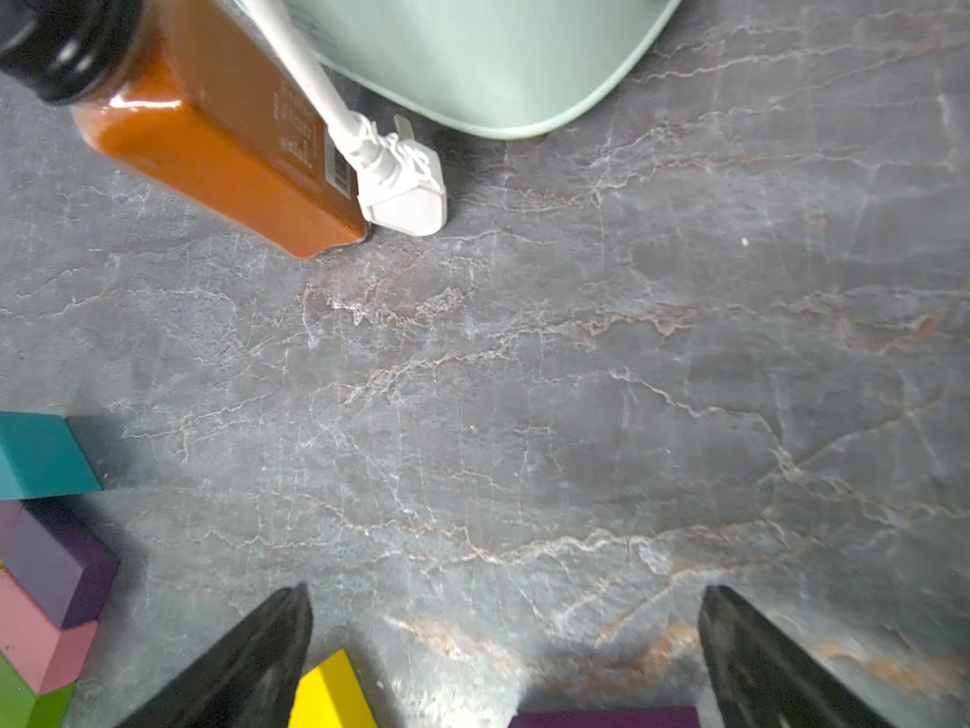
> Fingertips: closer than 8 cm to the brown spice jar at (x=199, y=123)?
No
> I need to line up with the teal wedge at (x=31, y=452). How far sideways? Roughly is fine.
24 cm to the left
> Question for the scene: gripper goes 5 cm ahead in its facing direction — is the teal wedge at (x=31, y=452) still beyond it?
Yes
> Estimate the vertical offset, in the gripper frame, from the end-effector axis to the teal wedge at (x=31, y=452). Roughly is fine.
4 cm down
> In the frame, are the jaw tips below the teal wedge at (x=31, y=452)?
Yes
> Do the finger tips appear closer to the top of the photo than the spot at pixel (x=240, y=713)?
Yes
